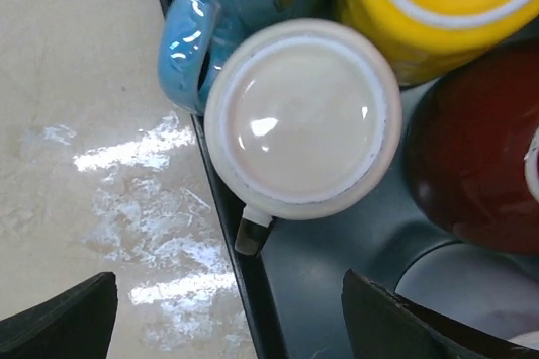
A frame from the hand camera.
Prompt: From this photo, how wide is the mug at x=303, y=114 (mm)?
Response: 81 millimeters

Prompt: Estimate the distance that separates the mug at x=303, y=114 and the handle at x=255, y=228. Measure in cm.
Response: 5.7 centimeters

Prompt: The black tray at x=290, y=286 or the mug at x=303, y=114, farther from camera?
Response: the black tray

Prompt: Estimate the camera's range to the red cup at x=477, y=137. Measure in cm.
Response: 17.9 centimeters

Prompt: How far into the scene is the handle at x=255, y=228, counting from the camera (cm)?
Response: 19.3 centimeters

